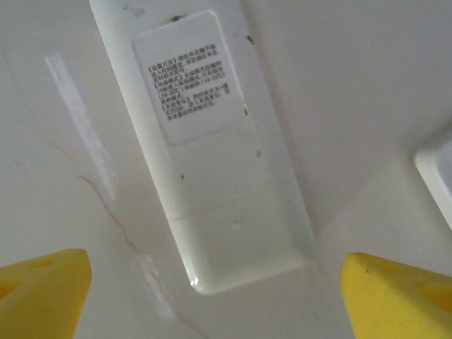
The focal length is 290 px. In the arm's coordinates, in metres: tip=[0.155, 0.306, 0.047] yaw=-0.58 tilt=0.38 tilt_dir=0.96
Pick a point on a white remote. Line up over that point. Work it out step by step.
White remote: at (198, 145)
Spot straight below the gripper: (214, 242)
Offset right in the picture ≈ -0.005 m
Offset up in the picture ≈ 0.037 m
Picture right, in the arm's axes = (cos(yaw), sin(yaw)) = (cos(-0.58), sin(-0.58)) = (0.836, -0.548)
Picture up, in the arm's axes = (-sin(yaw), cos(yaw)) = (0.548, 0.836)
Move = offset right × picture right + offset up × picture up = -0.005 × (0.836, -0.548) + 0.037 × (0.548, 0.836) = (0.016, 0.034) m
New position = tip + move = (0.155, 0.306) + (0.016, 0.034) = (0.171, 0.340) m
Length of the move = √(0.016² + 0.034²) = 0.038 m
Already lined up (within 0.02 m)? 0.038 ≥ 0.02, so no
